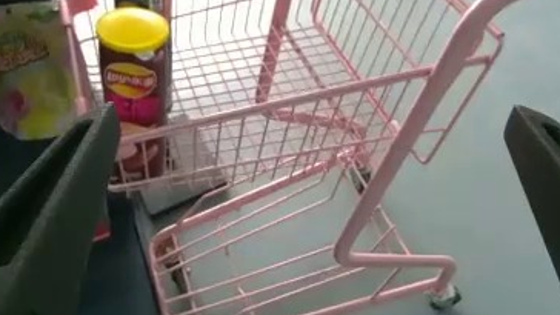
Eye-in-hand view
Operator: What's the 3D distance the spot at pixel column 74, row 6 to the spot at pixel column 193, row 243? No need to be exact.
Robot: 2 feet.
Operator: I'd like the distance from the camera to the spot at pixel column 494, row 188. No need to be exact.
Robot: 5 feet.
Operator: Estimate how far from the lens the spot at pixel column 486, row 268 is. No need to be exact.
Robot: 4 feet.
